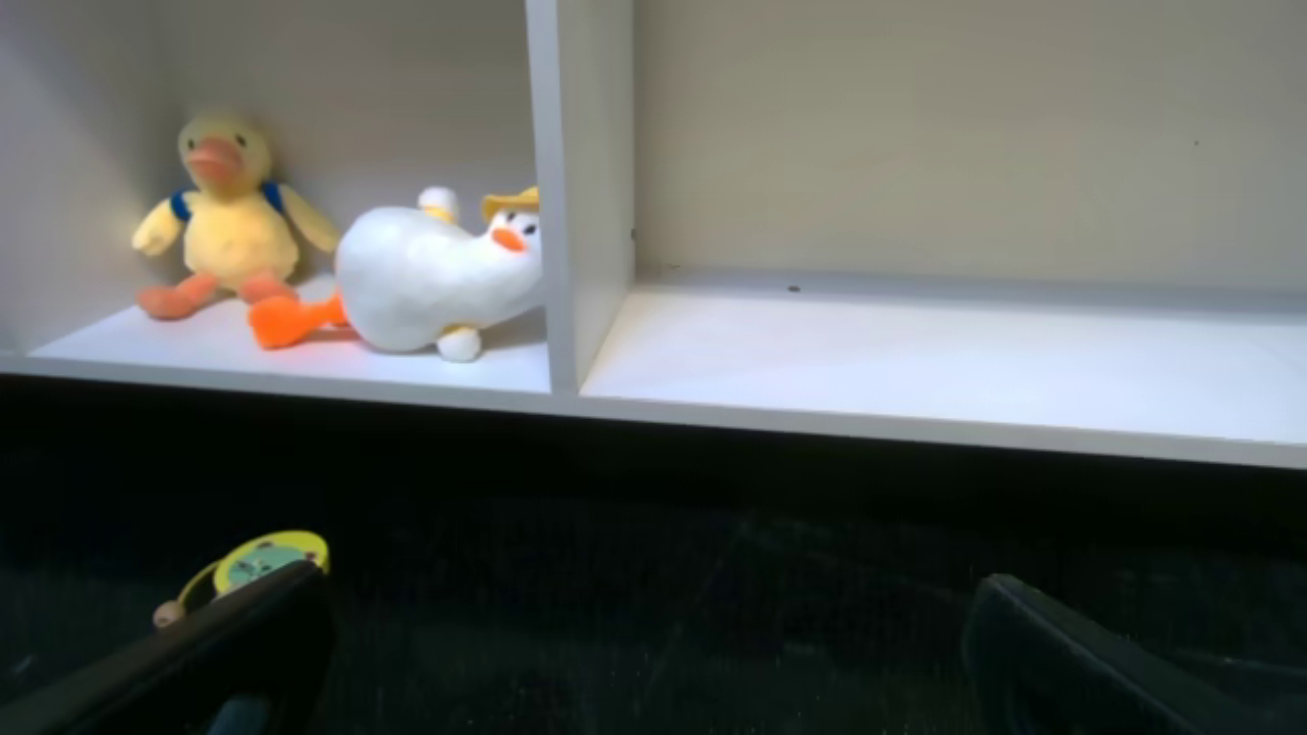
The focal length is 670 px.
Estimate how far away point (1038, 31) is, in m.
0.399
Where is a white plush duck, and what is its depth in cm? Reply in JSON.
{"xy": [438, 282], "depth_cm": 33.6}
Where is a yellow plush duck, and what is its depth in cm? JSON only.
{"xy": [233, 213], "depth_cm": 41.7}
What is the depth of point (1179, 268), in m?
0.450
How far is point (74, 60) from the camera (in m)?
0.385
